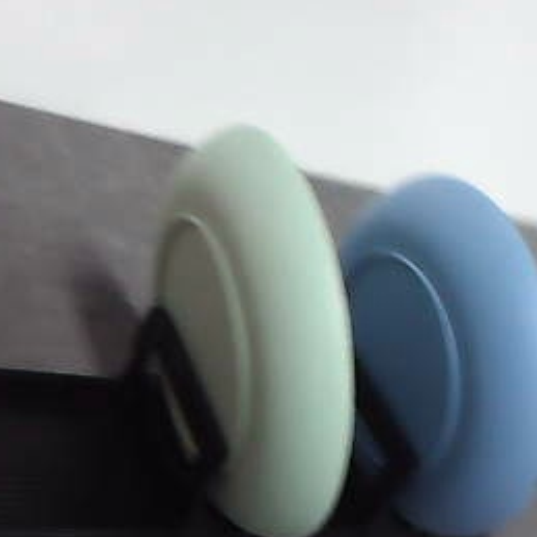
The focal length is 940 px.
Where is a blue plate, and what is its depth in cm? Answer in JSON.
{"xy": [453, 324], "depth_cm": 44.5}
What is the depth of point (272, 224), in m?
0.369
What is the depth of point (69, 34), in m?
0.717
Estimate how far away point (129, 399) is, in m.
0.517
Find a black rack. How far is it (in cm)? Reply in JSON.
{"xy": [57, 469], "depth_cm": 47.0}
